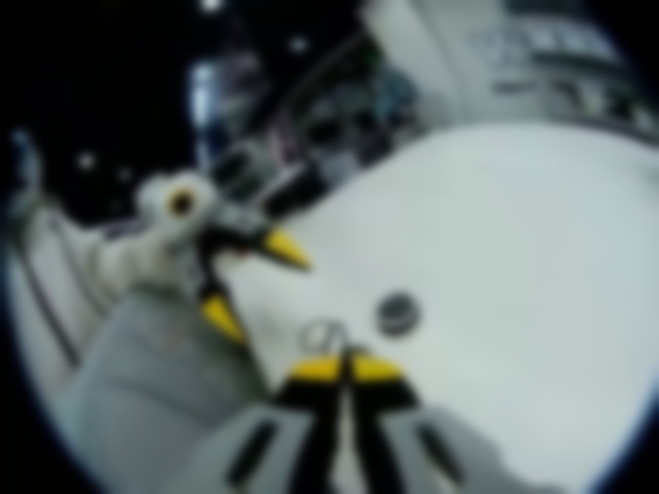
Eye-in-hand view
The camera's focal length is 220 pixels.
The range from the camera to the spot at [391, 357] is 0.181 m.
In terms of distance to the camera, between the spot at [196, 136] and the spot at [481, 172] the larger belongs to the spot at [196, 136].
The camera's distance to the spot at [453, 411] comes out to 0.113 m.
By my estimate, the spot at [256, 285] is 0.430 m from the camera.
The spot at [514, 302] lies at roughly 0.153 m from the camera.
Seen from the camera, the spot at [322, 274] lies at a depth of 0.350 m.
